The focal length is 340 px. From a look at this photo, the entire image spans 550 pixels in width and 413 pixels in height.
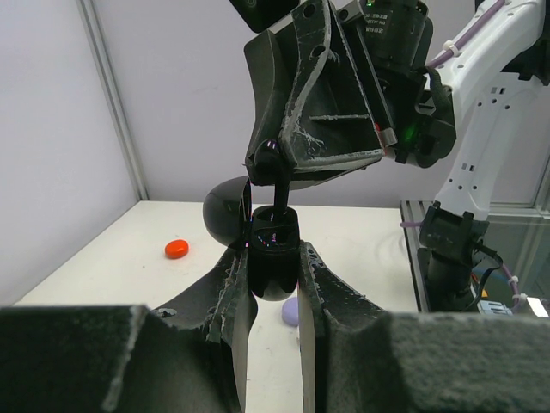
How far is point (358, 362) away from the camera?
0.044 m

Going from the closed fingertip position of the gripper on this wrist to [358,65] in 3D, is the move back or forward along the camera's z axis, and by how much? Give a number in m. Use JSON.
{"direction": "forward", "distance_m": 0.054}

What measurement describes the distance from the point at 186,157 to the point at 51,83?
33.4 cm

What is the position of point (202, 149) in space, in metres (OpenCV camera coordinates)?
(-0.192, -0.159, 0.885)

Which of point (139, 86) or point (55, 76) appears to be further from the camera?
point (139, 86)

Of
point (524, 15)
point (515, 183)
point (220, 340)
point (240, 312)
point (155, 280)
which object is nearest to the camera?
point (220, 340)

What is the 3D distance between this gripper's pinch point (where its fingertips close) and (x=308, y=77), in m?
0.086

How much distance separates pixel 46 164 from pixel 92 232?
196mm

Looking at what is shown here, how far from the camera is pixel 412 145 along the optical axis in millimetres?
301

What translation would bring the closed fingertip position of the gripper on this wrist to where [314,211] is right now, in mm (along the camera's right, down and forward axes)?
(96, -15, 669)

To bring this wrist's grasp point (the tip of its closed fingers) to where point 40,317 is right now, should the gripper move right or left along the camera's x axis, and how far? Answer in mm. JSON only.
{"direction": "left", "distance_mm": 24}

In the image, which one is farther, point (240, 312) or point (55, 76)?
point (55, 76)

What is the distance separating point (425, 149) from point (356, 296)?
10.08 inches

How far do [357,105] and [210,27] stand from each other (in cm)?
68.2

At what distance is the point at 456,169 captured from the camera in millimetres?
473

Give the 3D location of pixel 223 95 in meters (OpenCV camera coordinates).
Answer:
(-0.126, -0.275, 0.806)

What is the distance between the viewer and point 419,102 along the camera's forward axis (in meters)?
0.303

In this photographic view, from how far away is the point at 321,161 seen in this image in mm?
151

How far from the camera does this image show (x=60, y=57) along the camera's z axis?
71.2cm

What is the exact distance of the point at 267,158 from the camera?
138mm

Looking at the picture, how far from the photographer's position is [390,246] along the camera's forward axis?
670mm

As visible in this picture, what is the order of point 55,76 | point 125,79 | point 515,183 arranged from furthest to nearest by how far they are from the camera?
point 125,79 > point 515,183 > point 55,76

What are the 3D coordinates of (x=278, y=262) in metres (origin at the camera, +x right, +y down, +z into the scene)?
(0.001, 0.019, 0.122)

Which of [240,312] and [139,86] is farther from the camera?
[139,86]

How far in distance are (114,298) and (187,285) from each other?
13.0 cm

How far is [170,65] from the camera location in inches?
31.59

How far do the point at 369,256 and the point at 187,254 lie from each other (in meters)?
0.369
